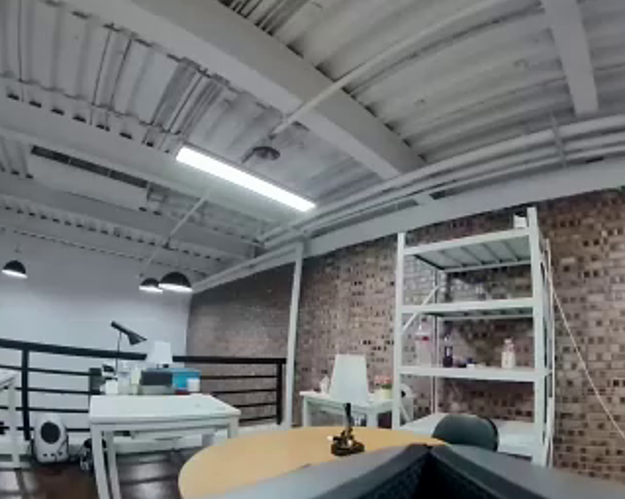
Prompt: Is the point at <424, 386> more in the foreground than the point at <616, 145>?
Response: No

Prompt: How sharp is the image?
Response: It is somewhat soft and grainy, so small distant items lack detail.

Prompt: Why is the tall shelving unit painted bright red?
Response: It isn't red; it's white.

Prompt: What distance separates the point at <447, 323> from the camera, in centimeters? Write numbers in words.
Response: Two hundred twenty-five centimetres

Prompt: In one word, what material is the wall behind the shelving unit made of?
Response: Brick

Prompt: Say which is nearer to the lens: the point at <177, 308> or the point at <504, 245>.
Response: The point at <504, 245>

Prompt: When you look at this picture and think about how far things are from the camera, which would you say is nearer, the table seen at <257, 456> or the point at <243, 47>?
Response: The table seen at <257, 456>

